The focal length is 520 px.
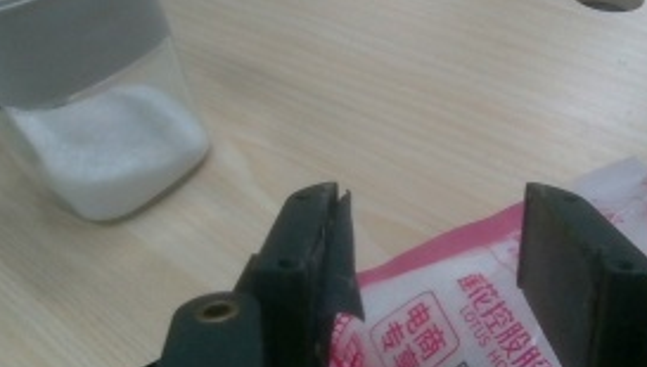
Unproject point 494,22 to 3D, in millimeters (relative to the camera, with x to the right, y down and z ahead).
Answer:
(113, -107, 330)

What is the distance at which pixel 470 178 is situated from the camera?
0.236 m

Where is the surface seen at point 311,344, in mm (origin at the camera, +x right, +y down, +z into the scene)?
(-2, 23, 74)

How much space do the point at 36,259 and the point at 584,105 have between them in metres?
0.274

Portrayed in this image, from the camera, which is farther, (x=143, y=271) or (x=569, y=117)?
(x=569, y=117)

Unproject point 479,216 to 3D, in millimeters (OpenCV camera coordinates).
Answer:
(69, 15, 220)

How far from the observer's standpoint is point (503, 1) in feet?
1.144

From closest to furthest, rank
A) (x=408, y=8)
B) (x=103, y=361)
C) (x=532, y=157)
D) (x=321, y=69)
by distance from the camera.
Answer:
(x=103, y=361)
(x=532, y=157)
(x=321, y=69)
(x=408, y=8)

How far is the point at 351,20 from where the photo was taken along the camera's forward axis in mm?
349

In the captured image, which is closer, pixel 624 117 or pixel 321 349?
pixel 321 349

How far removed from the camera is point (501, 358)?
122mm

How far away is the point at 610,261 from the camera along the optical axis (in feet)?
0.224

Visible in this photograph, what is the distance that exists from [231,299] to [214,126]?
0.728 feet

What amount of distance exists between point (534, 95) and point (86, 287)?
0.236 meters

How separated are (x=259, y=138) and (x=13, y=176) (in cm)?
12.2

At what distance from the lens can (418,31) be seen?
33.1 cm

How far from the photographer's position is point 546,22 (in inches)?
12.77

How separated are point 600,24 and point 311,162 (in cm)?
21.6

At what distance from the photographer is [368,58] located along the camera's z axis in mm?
315

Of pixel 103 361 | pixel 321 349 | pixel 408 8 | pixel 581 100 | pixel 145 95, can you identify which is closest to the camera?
pixel 321 349

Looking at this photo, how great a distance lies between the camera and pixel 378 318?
0.512 feet

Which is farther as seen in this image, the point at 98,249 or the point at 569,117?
the point at 569,117

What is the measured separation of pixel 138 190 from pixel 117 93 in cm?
4.7
